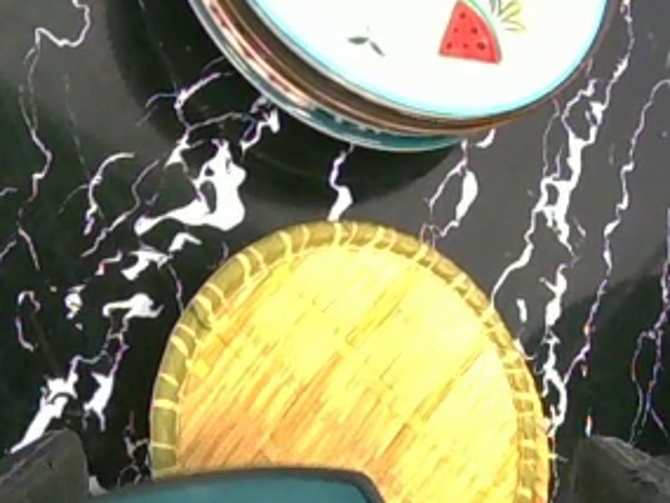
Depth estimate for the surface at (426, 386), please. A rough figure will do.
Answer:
Depth: 0.40 m.
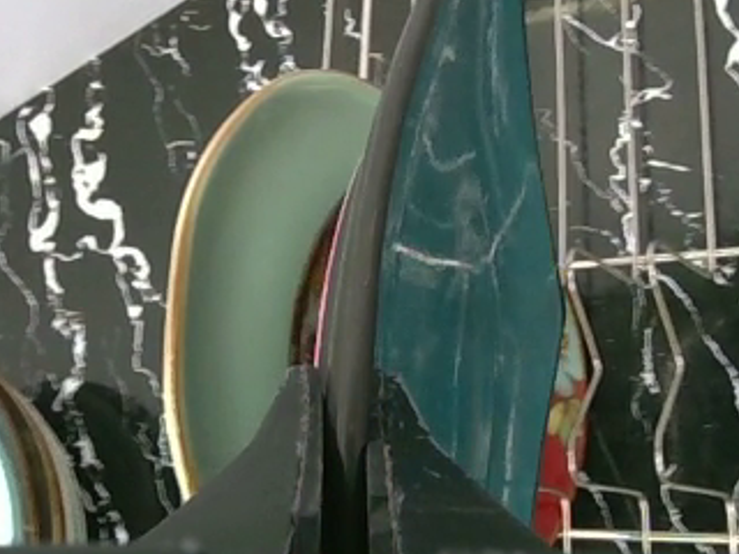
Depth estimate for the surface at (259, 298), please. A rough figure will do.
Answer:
Depth: 0.26 m.
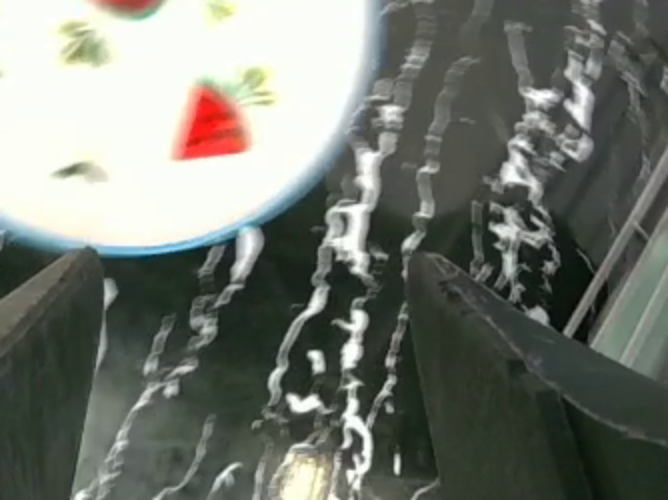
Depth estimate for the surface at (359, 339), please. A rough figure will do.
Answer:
Depth: 0.39 m.
